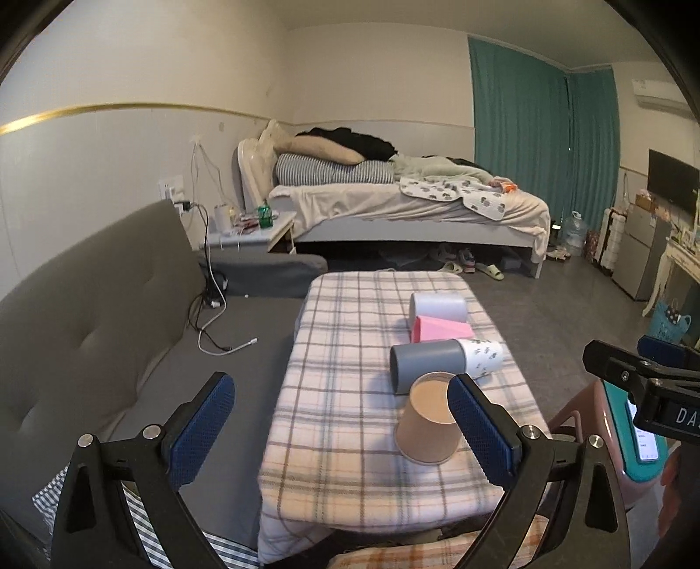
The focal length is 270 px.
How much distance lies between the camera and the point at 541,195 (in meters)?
2.646

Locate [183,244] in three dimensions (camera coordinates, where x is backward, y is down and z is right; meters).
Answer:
(-0.893, -0.209, -0.602)

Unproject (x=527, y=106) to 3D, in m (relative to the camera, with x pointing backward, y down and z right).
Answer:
(-2.083, -2.421, 2.354)

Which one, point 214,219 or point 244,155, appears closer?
point 214,219

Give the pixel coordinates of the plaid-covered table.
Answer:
(346, 464)

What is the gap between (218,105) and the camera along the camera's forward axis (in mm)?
1165

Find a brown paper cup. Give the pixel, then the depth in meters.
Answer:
(427,420), 0.240 meters

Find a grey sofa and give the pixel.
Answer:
[100,315]

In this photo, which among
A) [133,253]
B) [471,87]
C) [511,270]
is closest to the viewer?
[133,253]

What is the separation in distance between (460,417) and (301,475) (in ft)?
0.849

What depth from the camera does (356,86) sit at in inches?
90.90

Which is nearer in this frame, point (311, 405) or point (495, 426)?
point (495, 426)

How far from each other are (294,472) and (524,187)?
380.4 centimetres

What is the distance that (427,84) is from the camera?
86.43 inches

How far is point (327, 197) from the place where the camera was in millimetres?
1604

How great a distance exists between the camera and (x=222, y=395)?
0.094 m

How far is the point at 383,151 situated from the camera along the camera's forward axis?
1737 mm

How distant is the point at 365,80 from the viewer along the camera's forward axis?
2.256 m

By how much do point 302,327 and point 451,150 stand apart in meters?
3.049

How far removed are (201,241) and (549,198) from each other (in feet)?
13.005
